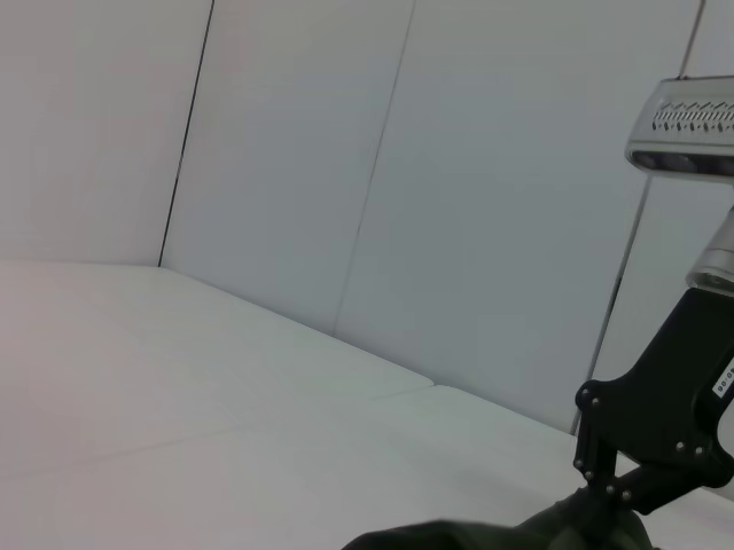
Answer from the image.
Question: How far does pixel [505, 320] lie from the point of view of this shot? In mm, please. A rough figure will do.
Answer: 897

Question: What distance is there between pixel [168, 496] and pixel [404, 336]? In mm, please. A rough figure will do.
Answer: 547

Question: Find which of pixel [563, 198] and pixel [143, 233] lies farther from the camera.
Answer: pixel [143, 233]

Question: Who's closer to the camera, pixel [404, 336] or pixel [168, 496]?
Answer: pixel [168, 496]

